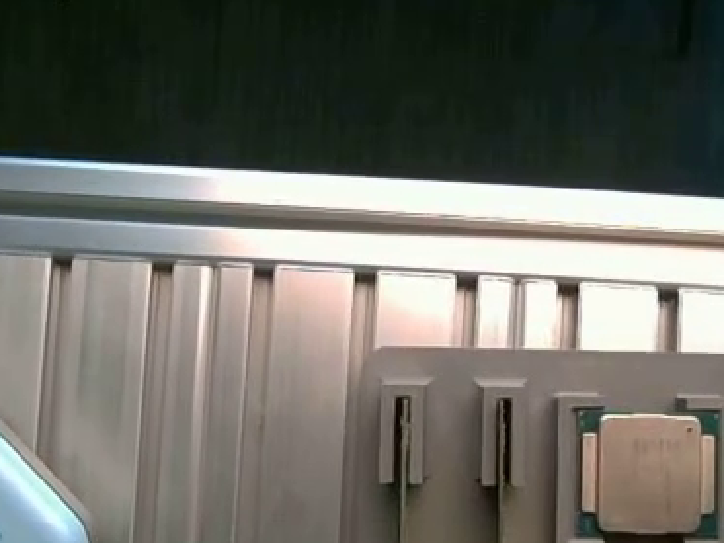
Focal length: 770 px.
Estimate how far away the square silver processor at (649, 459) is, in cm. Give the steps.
Actual span ≈ 4.3 cm
Opposite edges: (649, 415), (649, 534)
Apparent span = 534 − 415 = 119 px
Distance = focal length × actual span ÷ apparent span = 770 × 4.3 ÷ 119 = 27.8 cm
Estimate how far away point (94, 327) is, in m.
0.303
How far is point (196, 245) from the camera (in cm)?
30.4
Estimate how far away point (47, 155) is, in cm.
114.3
